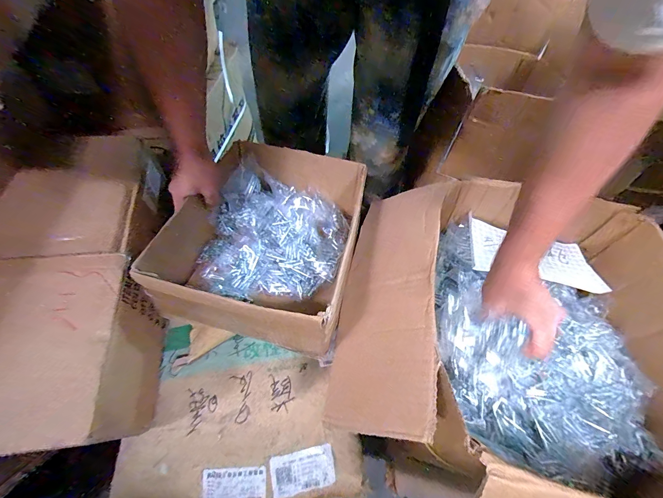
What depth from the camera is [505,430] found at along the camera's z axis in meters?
0.450

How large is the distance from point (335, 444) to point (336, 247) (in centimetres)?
32.3

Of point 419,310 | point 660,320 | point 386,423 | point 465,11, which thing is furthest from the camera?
point 660,320

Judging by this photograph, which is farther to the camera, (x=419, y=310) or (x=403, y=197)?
(x=403, y=197)

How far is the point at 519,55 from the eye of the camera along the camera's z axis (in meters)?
0.902

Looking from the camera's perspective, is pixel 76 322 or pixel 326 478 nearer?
pixel 76 322

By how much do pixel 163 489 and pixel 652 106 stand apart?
0.759 metres

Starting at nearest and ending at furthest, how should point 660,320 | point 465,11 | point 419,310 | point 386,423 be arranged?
1. point 386,423
2. point 419,310
3. point 465,11
4. point 660,320

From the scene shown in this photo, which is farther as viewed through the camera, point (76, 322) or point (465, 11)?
point (465, 11)

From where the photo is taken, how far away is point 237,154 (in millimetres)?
547

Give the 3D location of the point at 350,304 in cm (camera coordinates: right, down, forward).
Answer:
(2.7, 8.0, 45.6)

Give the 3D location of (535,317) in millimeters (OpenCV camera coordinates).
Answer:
(218, 73, 334)

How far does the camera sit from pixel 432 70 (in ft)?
1.552

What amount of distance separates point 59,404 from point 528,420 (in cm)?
59.6

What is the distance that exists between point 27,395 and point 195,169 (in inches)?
13.12

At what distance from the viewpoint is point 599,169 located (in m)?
0.312

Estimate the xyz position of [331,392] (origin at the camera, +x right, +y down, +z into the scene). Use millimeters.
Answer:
(0, 188, 413)

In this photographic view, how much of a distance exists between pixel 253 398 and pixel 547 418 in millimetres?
441

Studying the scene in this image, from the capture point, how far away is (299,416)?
512mm

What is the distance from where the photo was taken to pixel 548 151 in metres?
0.343

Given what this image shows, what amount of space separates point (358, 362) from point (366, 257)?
159mm

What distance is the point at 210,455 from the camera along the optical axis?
480 millimetres

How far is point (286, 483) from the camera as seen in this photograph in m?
0.482
